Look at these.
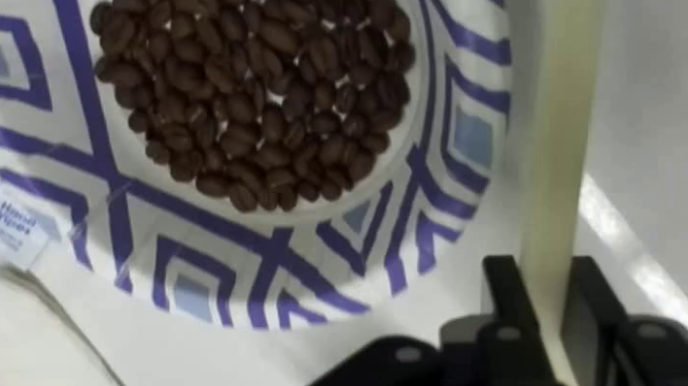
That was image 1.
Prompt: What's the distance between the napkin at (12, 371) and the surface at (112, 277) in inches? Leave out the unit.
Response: 4.1

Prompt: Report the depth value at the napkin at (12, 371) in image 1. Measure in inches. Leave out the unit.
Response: 11.8

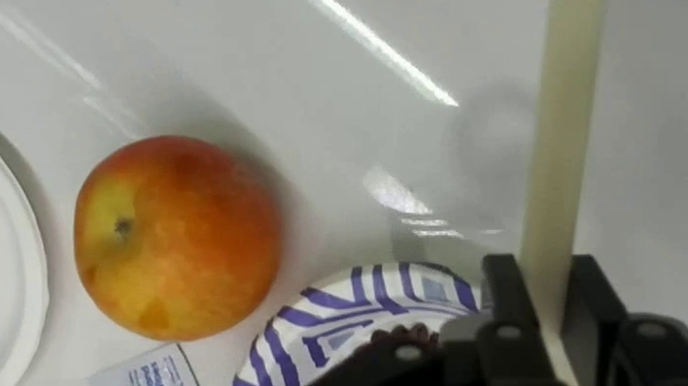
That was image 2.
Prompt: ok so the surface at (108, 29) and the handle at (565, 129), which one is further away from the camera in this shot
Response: surface at (108, 29)

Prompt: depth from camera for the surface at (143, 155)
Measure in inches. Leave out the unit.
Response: 10.3

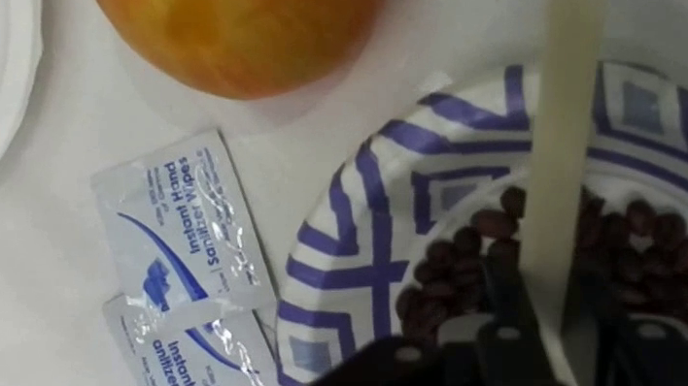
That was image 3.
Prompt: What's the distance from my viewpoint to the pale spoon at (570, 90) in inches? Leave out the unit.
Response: 5.7

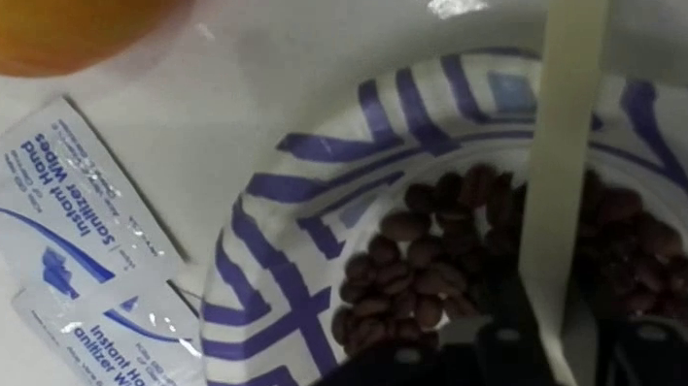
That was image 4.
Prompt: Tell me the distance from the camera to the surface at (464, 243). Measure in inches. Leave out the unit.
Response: 7.0

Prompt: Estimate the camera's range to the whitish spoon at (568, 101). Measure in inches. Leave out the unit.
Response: 5.5

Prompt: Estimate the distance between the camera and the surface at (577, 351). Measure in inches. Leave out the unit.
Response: 5.9

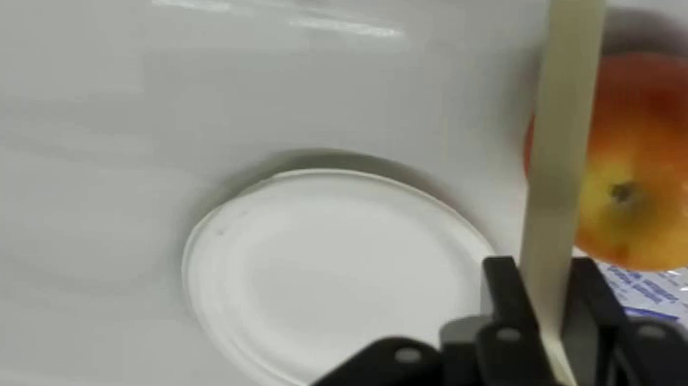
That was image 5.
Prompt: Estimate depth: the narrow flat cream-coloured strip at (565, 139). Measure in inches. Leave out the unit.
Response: 6.0

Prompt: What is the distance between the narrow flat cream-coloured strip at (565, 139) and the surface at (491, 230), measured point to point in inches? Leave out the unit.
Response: 6.1

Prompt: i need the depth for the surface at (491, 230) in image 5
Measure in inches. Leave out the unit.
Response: 12.0

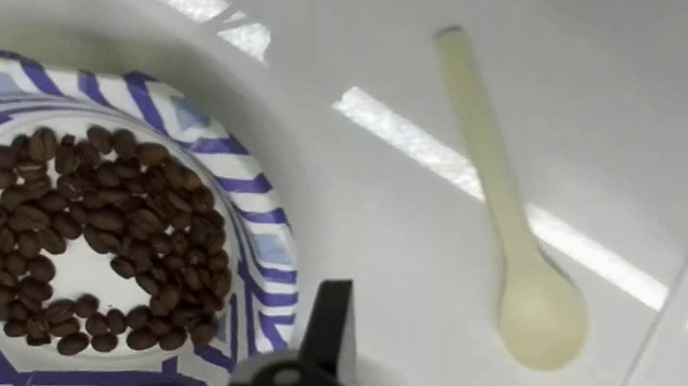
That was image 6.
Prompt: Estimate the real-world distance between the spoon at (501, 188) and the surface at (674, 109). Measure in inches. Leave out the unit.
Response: 2.8

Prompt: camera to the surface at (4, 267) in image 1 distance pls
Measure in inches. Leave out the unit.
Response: 11.1

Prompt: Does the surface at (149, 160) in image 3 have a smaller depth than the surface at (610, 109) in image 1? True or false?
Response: False.

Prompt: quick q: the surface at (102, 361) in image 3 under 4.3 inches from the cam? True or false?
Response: False.

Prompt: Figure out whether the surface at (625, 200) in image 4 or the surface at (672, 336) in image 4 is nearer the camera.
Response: surface at (672, 336) in image 4

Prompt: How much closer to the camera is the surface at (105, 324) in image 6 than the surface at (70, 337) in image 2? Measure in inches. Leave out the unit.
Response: 2.2

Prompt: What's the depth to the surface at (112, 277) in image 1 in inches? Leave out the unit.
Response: 9.0

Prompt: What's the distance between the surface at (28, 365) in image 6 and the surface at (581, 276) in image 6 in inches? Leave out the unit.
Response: 8.5

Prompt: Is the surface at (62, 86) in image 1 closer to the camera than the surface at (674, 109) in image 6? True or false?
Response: True.

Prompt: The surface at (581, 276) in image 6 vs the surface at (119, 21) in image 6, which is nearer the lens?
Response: surface at (119, 21) in image 6

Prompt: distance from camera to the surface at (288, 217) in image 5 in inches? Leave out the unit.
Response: 12.2

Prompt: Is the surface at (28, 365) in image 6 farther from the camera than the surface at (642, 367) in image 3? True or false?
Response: True.

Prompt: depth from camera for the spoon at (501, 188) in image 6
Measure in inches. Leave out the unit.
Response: 10.7

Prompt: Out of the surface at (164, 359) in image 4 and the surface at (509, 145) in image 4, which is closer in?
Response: surface at (509, 145) in image 4

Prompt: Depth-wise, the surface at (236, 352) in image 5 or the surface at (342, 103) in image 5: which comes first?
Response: surface at (342, 103) in image 5

